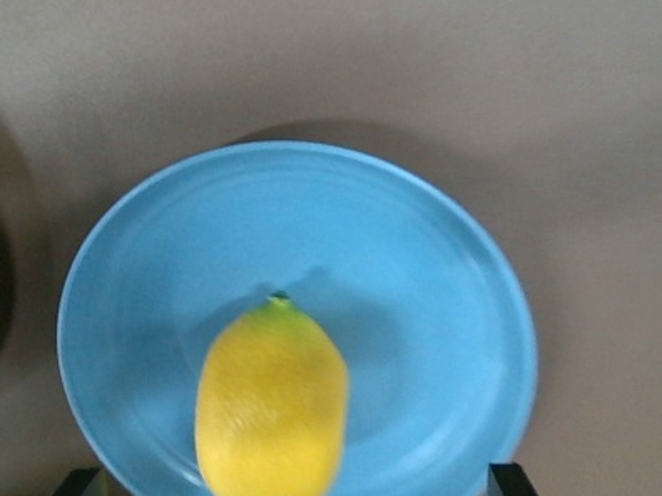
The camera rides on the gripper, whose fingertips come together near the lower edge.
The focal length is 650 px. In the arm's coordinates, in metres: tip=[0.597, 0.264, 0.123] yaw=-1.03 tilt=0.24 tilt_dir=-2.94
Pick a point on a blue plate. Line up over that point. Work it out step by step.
Blue plate: pixel (422, 303)
Going straight down, the gripper lands at: (335, 289)
Gap right in the image: about 0.035 m
Gap up in the image: about -0.005 m
Image right, in the arm's axes = (cos(yaw), sin(yaw)) = (cos(-1.03), sin(-1.03)) = (0.515, -0.857)
Image up, in the arm's axes = (-sin(yaw), cos(yaw)) = (0.857, 0.515)
Move = gap right * image right + gap up * image up = 0.035 * (0.515, -0.857) + (-0.005) * (0.857, 0.515) = (0.014, -0.033) m
Target = tip + move = (0.597, 0.264) + (0.014, -0.033) = (0.611, 0.231) m
Length of the move = sqrt(0.014^2 + (-0.033)^2) = 0.036 m
Lined up before moving (within 0.02 m)? 0.036 >= 0.02, so no
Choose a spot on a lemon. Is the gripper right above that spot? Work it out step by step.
Lemon: pixel (271, 403)
Going straight down, the gripper lands at: (335, 289)
Gap right in the image: about -0.019 m
Gap up in the image: about -0.020 m
Image right, in the arm's axes = (cos(yaw), sin(yaw)) = (cos(-1.03), sin(-1.03)) = (0.515, -0.857)
Image up, in the arm's axes = (-sin(yaw), cos(yaw)) = (0.857, 0.515)
Move = gap right * image right + gap up * image up = -0.019 * (0.515, -0.857) + (-0.020) * (0.857, 0.515) = (-0.027, 0.006) m
Target = tip + move = (0.597, 0.264) + (-0.027, 0.006) = (0.570, 0.270) m
Length of the move = sqrt((-0.027)^2 + 0.006^2) = 0.028 m
Lined up (within 0.02 m)? 0.028 >= 0.02, so no
